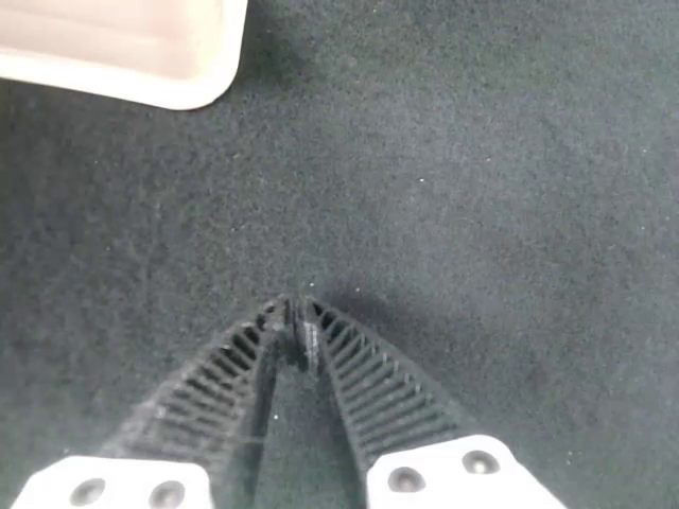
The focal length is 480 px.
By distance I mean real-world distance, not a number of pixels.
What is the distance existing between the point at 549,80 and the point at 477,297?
85 mm

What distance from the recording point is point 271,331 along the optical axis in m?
0.111

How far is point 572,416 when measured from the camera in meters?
0.162

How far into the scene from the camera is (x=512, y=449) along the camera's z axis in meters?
0.157

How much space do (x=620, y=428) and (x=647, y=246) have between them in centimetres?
6.5

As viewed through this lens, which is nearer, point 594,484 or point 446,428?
point 446,428

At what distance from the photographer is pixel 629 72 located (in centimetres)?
18.3

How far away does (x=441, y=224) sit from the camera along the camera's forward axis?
0.162 meters

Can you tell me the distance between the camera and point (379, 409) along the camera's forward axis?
0.299 feet

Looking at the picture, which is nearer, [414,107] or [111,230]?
[111,230]

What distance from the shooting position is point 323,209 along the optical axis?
15.6 cm

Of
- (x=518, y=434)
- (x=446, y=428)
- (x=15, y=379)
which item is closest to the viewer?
(x=446, y=428)

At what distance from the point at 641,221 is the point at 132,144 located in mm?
177

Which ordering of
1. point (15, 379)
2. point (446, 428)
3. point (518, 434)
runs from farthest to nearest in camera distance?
point (518, 434), point (15, 379), point (446, 428)

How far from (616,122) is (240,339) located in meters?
0.160

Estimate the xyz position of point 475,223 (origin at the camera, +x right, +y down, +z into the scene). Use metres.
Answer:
(0.049, -0.009, 0.165)

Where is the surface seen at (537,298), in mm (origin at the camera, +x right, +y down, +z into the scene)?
(70, 17, 165)

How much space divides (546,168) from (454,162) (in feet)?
0.114

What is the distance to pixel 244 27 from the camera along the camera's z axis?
15.9 centimetres

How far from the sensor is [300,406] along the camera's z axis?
0.146m

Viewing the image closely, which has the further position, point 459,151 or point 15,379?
point 459,151

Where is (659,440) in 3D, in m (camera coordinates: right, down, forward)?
(0.113, 0.067, 0.167)
